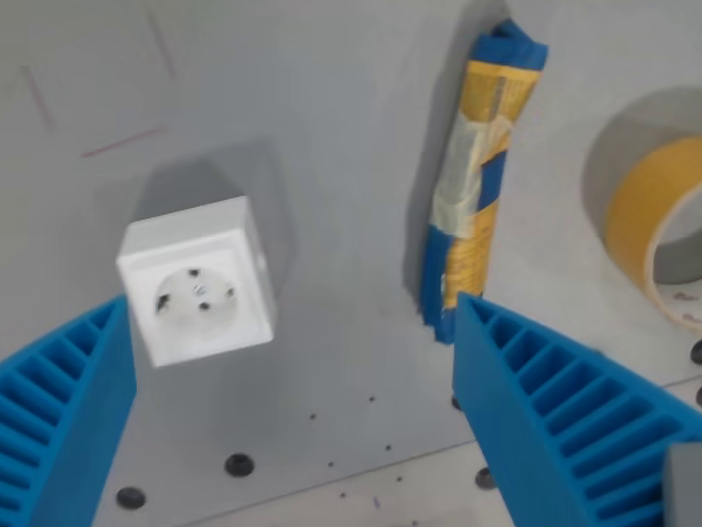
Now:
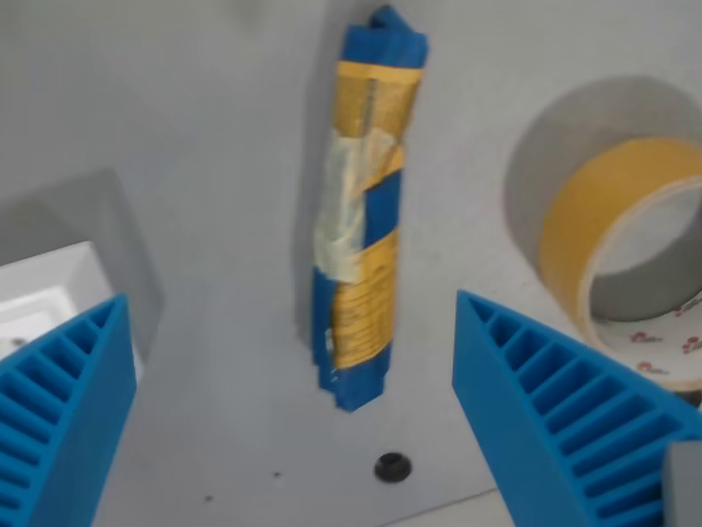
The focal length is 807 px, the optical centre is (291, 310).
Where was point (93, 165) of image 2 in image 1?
[257, 133]
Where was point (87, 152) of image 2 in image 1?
[254, 122]
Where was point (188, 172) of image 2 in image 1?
[332, 143]
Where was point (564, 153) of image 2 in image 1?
[634, 144]
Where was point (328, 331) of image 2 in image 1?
[443, 277]
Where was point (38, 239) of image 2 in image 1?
[204, 191]
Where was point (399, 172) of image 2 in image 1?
[505, 151]
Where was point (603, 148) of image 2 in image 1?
[665, 141]
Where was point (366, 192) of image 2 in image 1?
[482, 166]
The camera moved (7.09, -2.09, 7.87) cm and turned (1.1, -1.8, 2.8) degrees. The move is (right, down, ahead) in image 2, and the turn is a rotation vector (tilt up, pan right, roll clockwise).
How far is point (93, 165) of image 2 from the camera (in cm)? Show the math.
Same point in image 1: (257, 133)
Lens distortion: small
With the camera's turn undone = (257, 133) rotated by (-1.1, 1.8, -2.8) degrees = (274, 151)
Parallax in x = 274 - 93 = 181 px
Pixels from centre = 274 - 291 = -17 px
Depth = (focal length * move right - pixels from centre * move ahead) / parallax = (807 * 7.09 - (-17) * 7.87) / 181 = (5721.63 - (-133.79)) / 181 = 5855.42 / 181 = 32.4 cm
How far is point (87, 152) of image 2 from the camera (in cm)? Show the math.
Same point in image 1: (254, 122)
Lens distortion: small
With the camera's turn undone = (254, 122) rotated by (-1.1, 1.8, -2.8) degrees = (271, 140)
Parallax in x = 271 - 87 = 184 px
Pixels from centre = 271 - 291 = -20 px
Depth = (focal length * move right - pixels from centre * move ahead) / parallax = (807 * 7.09 - (-20) * 7.87) / 184 = (5721.63 - (-157.4)) / 184 = 5879.03 / 184 = 32.0 cm
